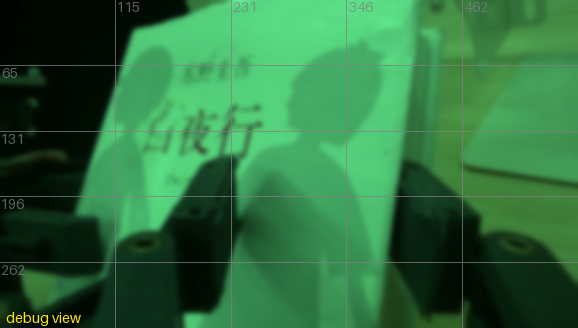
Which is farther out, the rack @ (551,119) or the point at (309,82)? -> The rack @ (551,119)
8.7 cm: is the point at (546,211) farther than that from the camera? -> Yes
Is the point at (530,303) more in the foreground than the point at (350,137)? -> Yes
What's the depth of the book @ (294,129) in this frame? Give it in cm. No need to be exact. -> ~10 cm
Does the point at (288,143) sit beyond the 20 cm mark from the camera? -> No
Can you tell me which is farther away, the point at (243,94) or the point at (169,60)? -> The point at (169,60)
